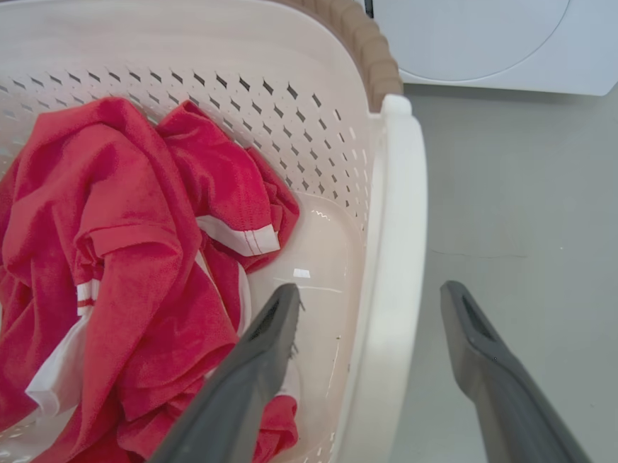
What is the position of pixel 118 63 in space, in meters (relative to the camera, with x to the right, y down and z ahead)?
(-0.090, -0.080, 0.179)

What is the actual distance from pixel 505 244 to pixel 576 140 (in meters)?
0.091

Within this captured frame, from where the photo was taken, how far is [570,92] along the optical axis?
0.663 ft

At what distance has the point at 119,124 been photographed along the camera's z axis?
0.191 m

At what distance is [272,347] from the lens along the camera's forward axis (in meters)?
0.082

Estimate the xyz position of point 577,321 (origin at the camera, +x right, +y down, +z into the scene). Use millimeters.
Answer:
(160, 55, 186)

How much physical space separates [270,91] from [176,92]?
52 millimetres

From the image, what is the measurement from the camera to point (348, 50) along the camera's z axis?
0.121 meters

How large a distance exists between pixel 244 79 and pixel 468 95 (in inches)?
6.52

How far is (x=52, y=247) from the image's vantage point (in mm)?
190

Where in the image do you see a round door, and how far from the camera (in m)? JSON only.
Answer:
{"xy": [512, 28], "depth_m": 0.169}

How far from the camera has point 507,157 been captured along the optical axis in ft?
0.731

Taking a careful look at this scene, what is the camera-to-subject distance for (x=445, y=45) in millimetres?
193

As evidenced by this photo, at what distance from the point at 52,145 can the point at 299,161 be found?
122 mm

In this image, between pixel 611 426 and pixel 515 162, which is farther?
pixel 515 162

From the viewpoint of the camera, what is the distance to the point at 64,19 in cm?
16.1

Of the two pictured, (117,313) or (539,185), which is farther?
(539,185)
